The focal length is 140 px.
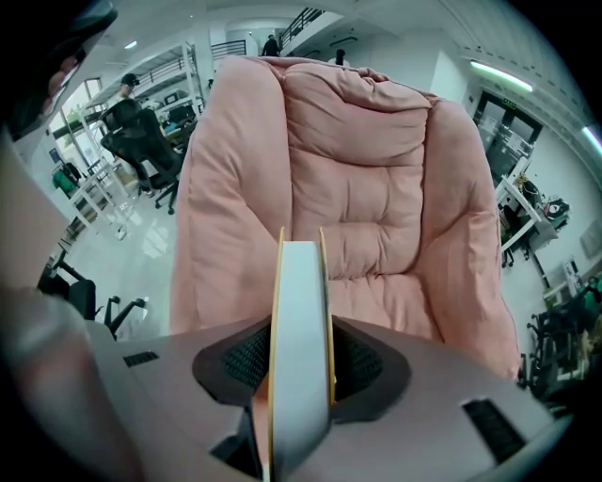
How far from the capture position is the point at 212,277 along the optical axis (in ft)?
0.475

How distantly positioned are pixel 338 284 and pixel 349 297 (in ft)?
0.133

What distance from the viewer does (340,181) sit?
0.931ft

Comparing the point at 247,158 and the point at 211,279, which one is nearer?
the point at 211,279

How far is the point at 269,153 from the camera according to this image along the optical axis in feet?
0.660

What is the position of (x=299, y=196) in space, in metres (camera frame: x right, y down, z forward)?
(-0.002, -0.101, 0.282)

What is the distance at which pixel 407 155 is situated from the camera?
25.6 centimetres

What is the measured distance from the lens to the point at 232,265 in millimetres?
159

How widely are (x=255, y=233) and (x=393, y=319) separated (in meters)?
0.369

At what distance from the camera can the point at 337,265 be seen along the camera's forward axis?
12.86 inches

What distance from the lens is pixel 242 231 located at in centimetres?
17.4

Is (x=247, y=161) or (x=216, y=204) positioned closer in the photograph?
(x=216, y=204)

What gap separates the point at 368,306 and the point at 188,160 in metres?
0.443

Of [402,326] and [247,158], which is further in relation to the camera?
[402,326]

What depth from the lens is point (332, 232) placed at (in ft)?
1.042

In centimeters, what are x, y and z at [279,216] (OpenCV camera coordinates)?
(-3.7, -5.3, 24.9)

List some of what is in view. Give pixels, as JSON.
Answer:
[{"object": "white page block", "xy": [299, 311]}]

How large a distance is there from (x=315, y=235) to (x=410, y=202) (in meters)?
0.251
